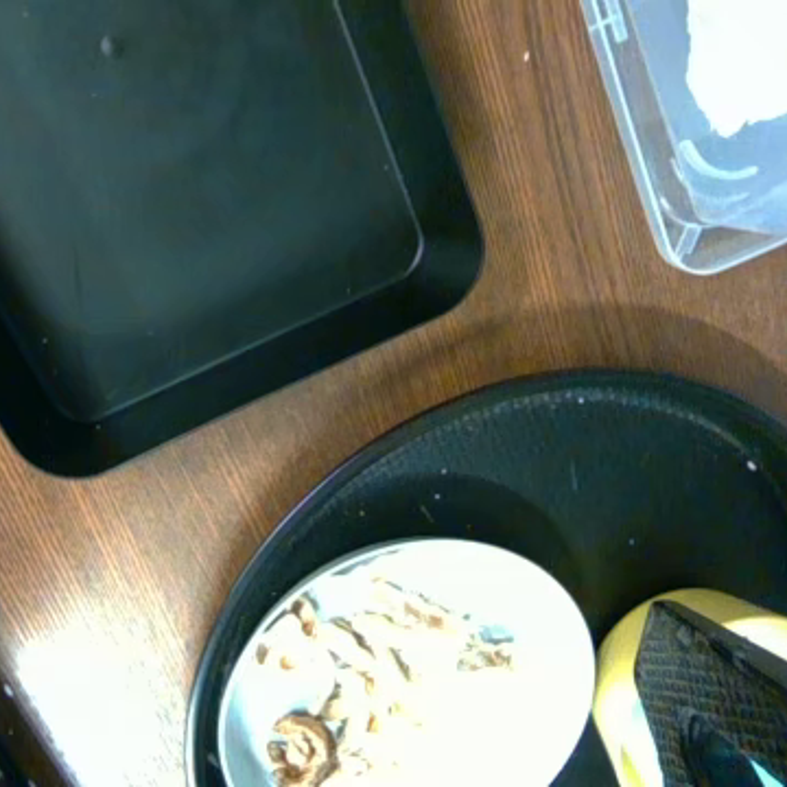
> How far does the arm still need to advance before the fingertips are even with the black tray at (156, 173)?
214 millimeters
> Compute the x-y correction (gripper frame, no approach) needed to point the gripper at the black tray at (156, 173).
left: 56 millimeters; up: 28 millimeters
